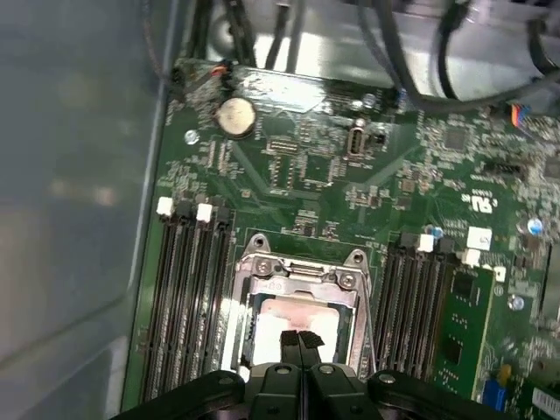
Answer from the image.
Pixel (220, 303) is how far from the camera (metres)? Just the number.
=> 0.193
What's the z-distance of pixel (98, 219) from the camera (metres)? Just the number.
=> 0.145
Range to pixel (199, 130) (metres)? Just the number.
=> 0.194
